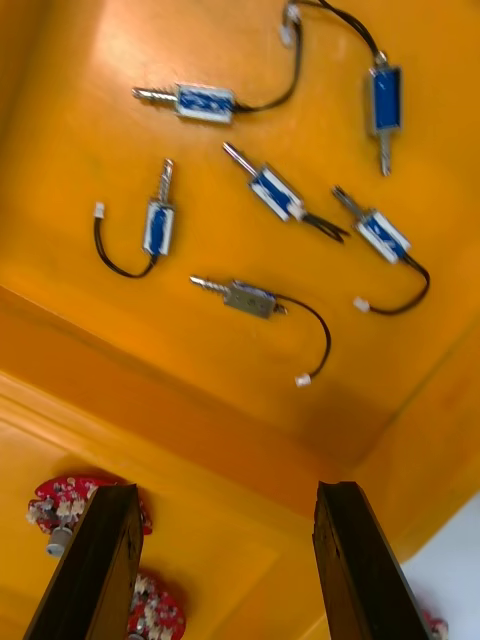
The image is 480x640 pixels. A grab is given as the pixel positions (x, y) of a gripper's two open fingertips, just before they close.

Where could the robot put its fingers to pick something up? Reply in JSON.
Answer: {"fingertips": [[223, 317], [241, 262]]}

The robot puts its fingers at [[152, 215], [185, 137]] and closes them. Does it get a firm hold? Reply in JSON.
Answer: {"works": false, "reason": "finger_hits_object"}

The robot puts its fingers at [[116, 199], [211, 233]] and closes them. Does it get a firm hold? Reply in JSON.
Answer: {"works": true}

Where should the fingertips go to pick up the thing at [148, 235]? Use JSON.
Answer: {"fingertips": [[132, 213], [192, 228]]}

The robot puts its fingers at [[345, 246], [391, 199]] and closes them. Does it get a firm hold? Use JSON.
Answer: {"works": true}

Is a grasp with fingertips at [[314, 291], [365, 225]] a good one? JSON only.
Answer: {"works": false, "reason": "finger_hits_object"}

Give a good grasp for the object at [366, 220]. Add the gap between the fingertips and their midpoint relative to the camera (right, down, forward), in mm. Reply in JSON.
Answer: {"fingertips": [[341, 243], [389, 195]], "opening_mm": 37, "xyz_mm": [77, -52, 226]}

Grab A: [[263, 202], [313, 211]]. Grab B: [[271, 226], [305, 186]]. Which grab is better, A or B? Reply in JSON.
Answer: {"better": "B", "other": "too_narrow"}

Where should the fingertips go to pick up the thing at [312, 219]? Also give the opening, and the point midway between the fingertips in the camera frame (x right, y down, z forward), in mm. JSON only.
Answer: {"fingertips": [[265, 231], [309, 179]], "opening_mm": 37, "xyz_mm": [32, -60, 226]}

